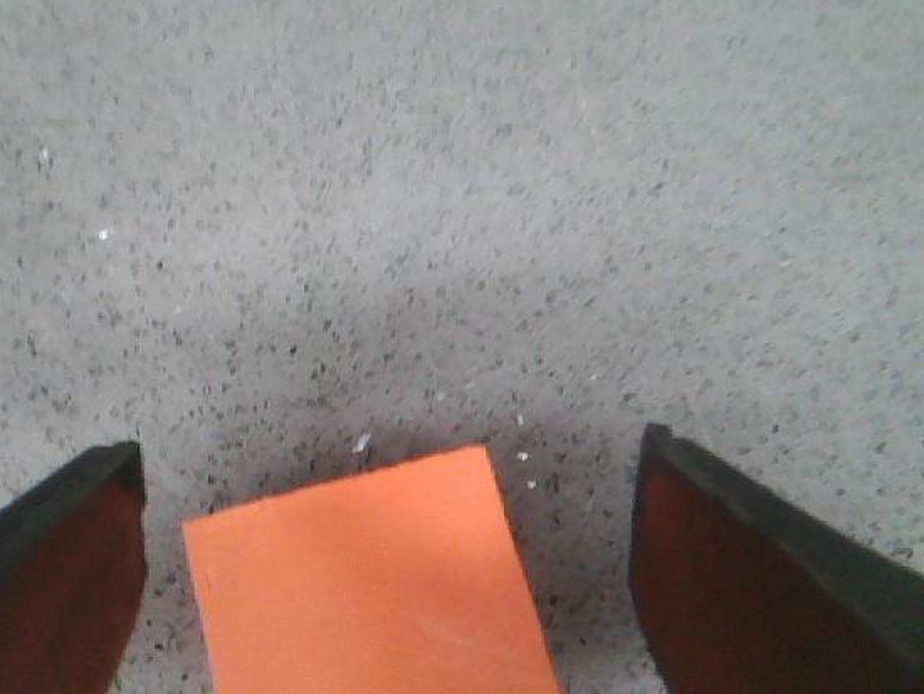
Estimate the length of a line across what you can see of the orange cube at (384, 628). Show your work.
Real span ≈ 5.8 cm
Opposite edges: (212, 672), (529, 592)
Apparent span = √((529 − 212)² + (672 − 592)²) = 327 px
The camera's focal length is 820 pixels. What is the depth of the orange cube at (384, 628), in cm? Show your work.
Distance = focal length × real span / apparent span = 820 × 5.8 / 327 = 14.5 cm
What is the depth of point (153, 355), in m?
0.225
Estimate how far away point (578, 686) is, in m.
0.203
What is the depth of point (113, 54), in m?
0.263
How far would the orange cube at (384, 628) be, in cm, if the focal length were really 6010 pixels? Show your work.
Distance = focal length × real span / apparent span = 6010 × 5.8 / 327 = 106.6 cm
